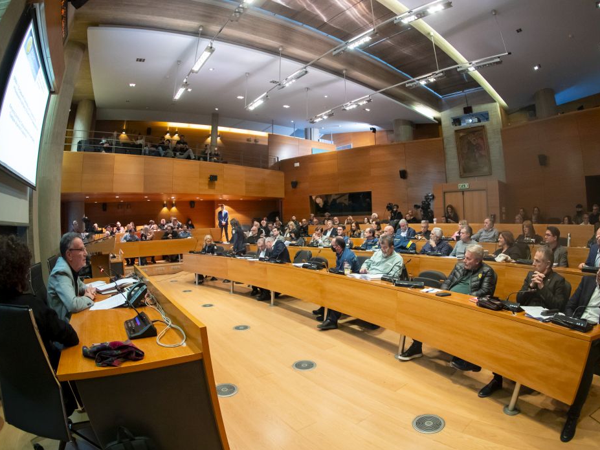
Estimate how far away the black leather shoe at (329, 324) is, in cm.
416.0
